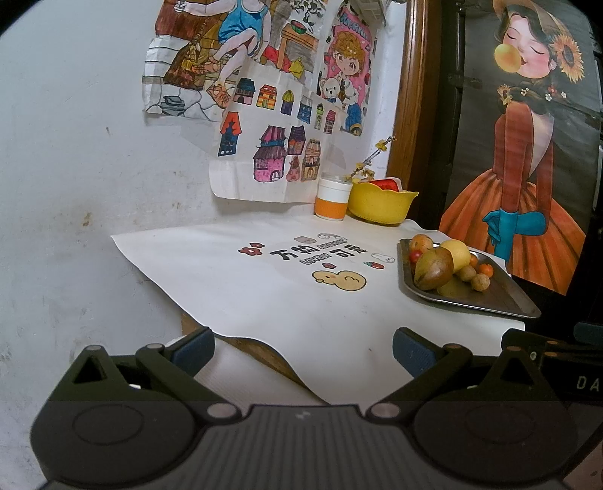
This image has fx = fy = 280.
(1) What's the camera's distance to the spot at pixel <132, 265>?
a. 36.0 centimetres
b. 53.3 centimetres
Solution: a. 36.0 centimetres
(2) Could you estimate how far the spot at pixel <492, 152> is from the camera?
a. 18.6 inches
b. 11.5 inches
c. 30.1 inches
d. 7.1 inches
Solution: c. 30.1 inches
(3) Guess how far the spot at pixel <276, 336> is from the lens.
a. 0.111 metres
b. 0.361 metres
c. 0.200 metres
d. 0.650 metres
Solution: c. 0.200 metres
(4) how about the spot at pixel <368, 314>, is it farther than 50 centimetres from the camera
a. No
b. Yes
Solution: a. No
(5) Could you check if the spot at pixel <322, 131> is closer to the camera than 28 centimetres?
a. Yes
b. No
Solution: b. No
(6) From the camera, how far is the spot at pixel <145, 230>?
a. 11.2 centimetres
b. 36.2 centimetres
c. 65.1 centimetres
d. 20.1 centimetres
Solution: b. 36.2 centimetres
